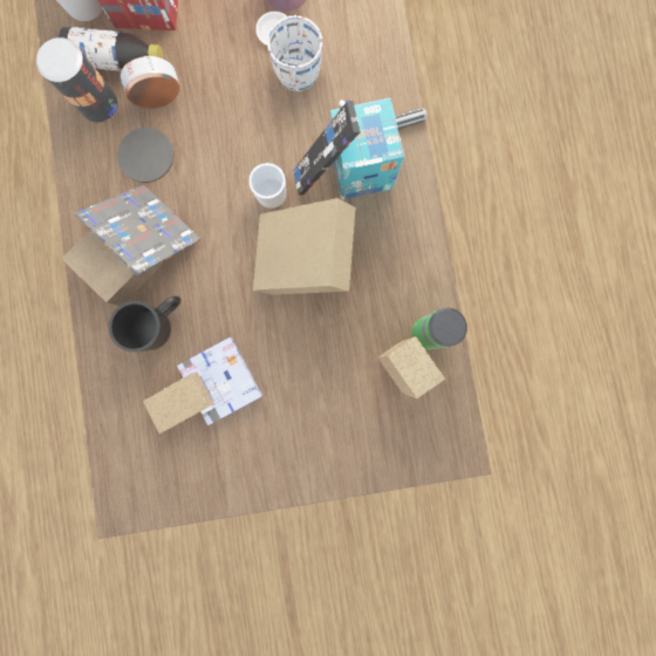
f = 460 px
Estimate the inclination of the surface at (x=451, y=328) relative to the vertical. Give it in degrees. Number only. 90
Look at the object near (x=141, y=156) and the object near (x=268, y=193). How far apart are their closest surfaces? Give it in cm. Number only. 14.9
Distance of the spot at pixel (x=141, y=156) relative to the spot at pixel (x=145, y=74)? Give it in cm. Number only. 12.7
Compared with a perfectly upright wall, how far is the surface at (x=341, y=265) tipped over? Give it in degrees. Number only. 39
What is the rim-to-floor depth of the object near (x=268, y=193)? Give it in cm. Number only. 5.2
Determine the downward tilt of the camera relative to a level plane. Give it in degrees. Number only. 86
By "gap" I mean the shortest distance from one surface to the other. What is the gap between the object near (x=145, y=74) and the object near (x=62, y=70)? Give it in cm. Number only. 2.7
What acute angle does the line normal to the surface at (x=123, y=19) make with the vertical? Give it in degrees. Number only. 90
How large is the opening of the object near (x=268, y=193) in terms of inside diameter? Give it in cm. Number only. 5.1
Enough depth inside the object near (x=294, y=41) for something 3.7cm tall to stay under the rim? Yep.
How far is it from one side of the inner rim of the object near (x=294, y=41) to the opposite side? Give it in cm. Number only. 8.0
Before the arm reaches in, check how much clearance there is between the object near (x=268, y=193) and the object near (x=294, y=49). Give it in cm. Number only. 14.7
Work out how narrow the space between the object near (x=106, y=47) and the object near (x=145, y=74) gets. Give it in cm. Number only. 2.0
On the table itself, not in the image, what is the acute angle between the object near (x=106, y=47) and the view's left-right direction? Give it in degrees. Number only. 6
